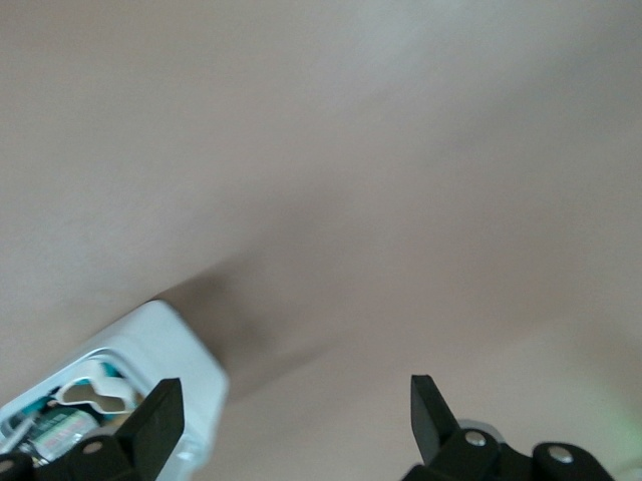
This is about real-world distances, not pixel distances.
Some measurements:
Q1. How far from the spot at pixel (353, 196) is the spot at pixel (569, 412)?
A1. around 40.8 centimetres

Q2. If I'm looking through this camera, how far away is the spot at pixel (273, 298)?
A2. around 45.1 centimetres

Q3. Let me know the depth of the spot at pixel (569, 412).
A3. around 50.5 centimetres

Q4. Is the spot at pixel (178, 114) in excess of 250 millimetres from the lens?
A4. yes

